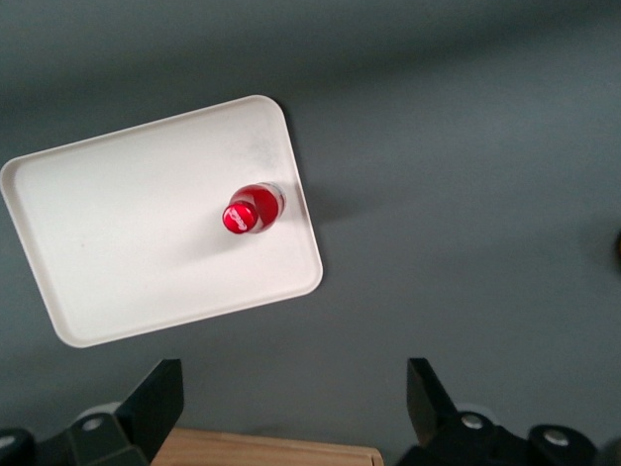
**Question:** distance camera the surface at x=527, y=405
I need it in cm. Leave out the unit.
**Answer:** 55.6

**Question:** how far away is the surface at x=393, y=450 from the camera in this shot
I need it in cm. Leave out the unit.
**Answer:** 56.6

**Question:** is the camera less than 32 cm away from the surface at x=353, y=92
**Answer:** No.

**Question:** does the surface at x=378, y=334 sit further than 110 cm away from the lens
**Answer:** No.

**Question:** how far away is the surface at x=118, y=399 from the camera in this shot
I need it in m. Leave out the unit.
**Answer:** 0.546

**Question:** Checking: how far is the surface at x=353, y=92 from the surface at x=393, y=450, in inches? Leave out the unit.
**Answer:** 20.4

